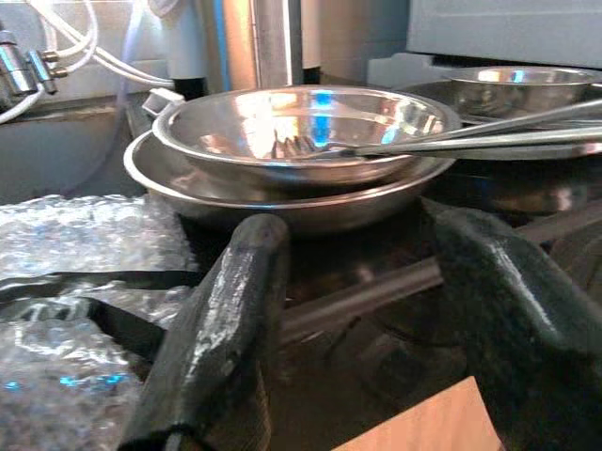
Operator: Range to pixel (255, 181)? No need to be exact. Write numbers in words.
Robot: Fifteen centimetres
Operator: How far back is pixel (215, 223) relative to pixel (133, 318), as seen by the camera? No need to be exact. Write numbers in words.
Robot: Four centimetres
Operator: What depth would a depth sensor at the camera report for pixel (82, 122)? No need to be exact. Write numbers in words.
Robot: Fifty centimetres
